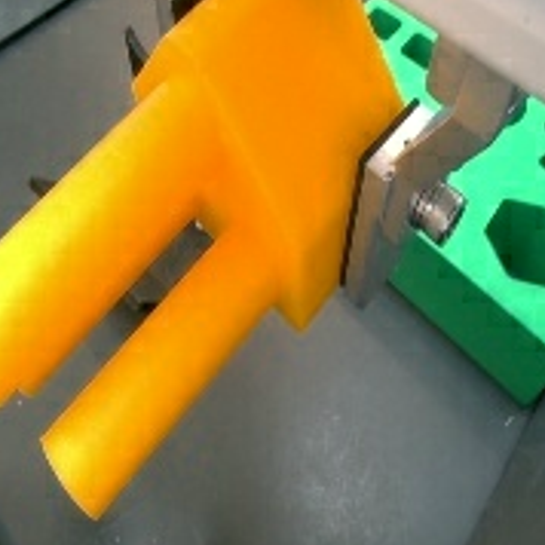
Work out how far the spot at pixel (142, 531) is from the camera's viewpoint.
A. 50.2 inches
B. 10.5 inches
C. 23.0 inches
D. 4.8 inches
B
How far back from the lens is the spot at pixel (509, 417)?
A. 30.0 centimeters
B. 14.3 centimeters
A
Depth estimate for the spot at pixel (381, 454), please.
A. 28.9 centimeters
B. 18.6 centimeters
A
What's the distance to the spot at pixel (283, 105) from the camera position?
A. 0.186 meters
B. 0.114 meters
B
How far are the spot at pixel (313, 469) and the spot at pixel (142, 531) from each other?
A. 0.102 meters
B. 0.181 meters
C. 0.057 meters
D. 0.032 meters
A
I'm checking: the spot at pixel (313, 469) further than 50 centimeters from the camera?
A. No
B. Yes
A
